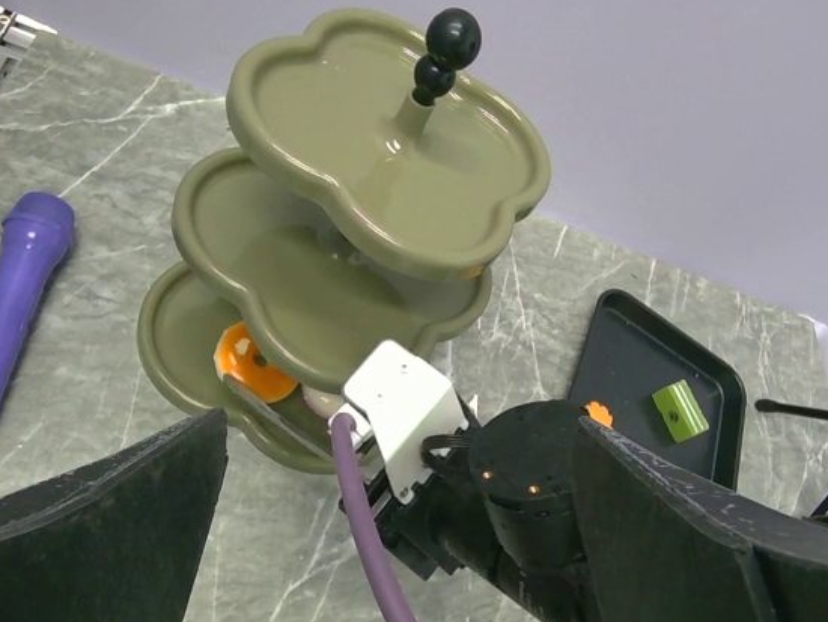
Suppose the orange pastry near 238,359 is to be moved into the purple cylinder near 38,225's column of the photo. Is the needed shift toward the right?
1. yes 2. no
2. no
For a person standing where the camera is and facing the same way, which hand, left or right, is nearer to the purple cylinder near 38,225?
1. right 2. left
2. left
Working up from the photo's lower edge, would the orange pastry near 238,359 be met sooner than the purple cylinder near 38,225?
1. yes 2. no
1. yes
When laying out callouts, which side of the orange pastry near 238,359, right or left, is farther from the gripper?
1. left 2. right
1. left
